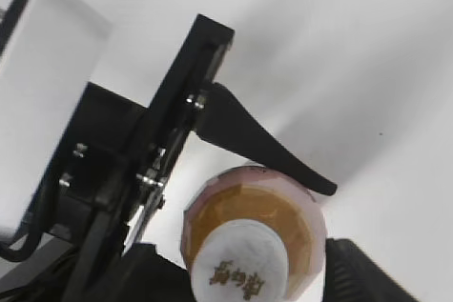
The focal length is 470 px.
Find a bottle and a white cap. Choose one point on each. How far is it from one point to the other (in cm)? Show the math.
Bottle: pixel (255, 227), depth ≈ 15.0 cm
White cap: pixel (239, 267), depth ≈ 14.1 cm
Difference across the image ≈ 1.2 cm
Depth difference = 15.0 - 14.1 = 0.9 cm
Straight-line distance = √(difference across the image² + depth difference²) = √(1.2² + 0.9²) = 1.5 cm
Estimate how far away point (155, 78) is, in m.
0.369
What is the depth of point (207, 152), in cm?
36.6
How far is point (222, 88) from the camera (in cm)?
19.8
